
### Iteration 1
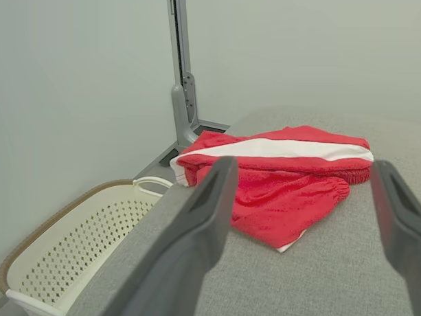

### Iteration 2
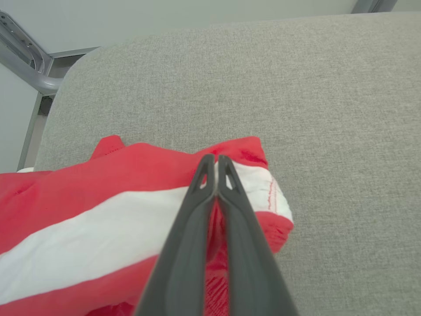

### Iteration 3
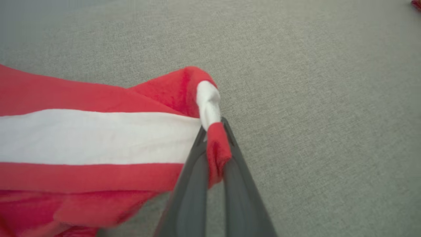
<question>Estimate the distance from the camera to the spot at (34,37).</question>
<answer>201 millimeters</answer>
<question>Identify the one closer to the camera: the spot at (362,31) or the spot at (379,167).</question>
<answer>The spot at (379,167)</answer>
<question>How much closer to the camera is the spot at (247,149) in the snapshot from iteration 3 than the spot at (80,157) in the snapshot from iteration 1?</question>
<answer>606 millimeters</answer>
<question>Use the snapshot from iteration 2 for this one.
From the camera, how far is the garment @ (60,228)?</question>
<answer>156 millimeters</answer>
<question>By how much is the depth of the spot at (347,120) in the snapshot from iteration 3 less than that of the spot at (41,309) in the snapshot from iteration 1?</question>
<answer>372 millimeters</answer>
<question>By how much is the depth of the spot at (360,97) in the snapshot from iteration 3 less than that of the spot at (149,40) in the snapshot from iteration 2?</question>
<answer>102 millimeters</answer>
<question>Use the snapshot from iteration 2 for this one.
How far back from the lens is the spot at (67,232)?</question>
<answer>153 millimeters</answer>
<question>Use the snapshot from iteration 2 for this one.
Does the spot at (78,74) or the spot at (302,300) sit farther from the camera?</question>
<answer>The spot at (78,74)</answer>
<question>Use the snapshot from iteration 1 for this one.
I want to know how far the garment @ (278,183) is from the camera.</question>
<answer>373 millimeters</answer>
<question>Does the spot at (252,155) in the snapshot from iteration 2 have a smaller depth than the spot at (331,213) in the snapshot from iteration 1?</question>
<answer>Yes</answer>
